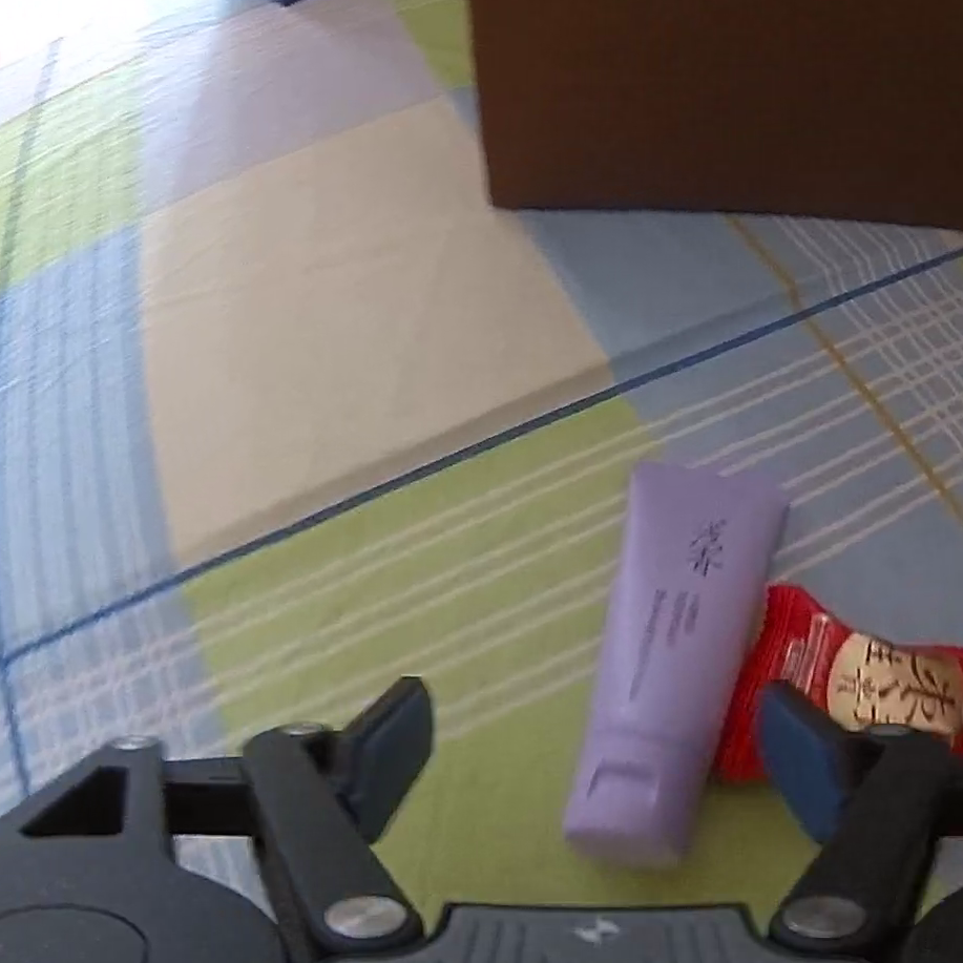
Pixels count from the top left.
To tow the red snack packet at 959,693 farther from the purple tube, which way should the robot drag it, left or right?
Answer: right
Tapping the brown box at 924,29 on its right edge sends it which way, toward the centre or away from the centre of the image?
Answer: toward the centre
Starting at the red snack packet at 959,693 in the picture, which direction, left or right, leads horizontally to the purple tube?
Answer: left
Would turning the camera right swing it toward or away from the brown box at 924,29?
Answer: toward
